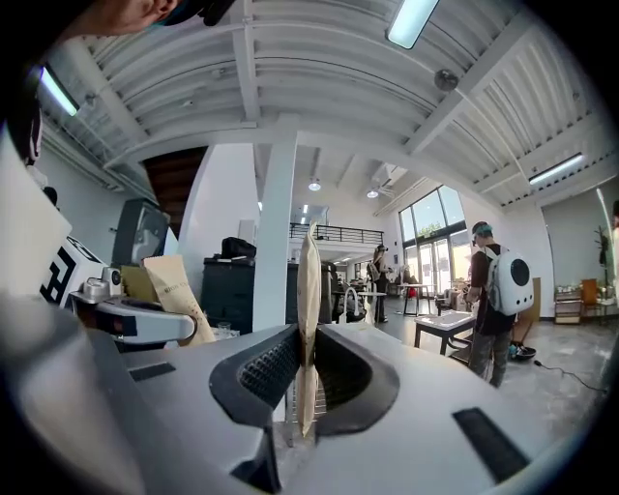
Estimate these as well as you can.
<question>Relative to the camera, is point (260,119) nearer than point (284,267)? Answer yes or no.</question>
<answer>No</answer>
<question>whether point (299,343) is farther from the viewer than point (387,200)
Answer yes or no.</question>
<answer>No</answer>
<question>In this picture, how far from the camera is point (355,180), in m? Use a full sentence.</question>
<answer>The distance between the lens and point (355,180) is 6.4m.</answer>
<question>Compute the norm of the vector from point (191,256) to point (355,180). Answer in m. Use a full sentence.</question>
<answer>Measured point to point, point (191,256) and point (355,180) are 7.0m apart.</answer>
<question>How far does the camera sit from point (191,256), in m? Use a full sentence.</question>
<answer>The depth at point (191,256) is 1.2m.</answer>
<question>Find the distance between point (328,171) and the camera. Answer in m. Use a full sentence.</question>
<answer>Point (328,171) lies at roughly 6.1m from the camera.</answer>
